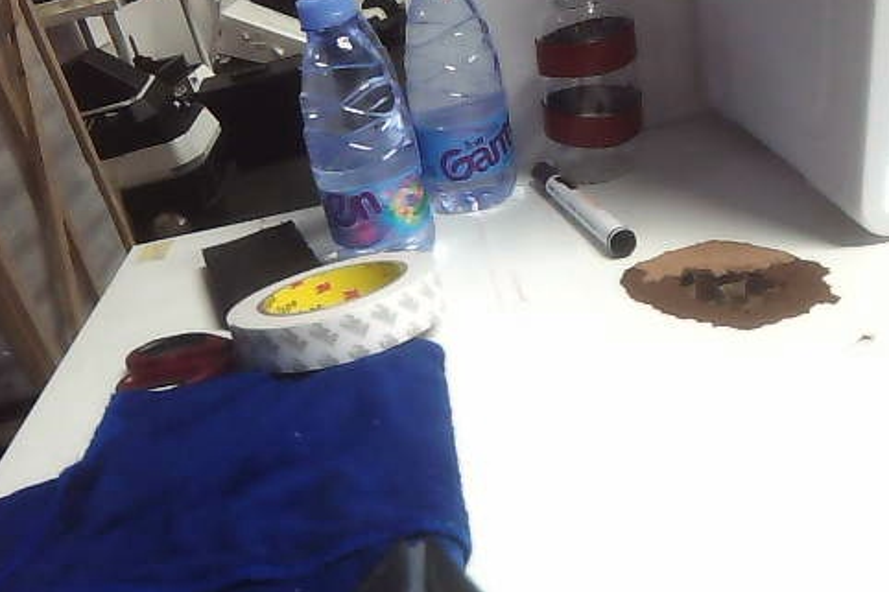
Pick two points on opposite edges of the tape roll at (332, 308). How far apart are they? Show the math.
Real span ≈ 10.8 cm
Edge pixels: (239, 346), (440, 279)
Span in the image = √((440 − 239)² + (346 − 279)²) = 212 px
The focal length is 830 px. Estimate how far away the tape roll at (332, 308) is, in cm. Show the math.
Depth = focal length × real span / span in the image = 830 × 10.8 / 212 = 42.3 cm
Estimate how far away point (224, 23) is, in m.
1.466
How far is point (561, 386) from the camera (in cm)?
37.3
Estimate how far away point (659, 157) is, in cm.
57.1
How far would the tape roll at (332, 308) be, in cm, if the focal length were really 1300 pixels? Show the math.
Depth = focal length × real span / span in the image = 1300 × 10.8 / 212 = 66.2 cm
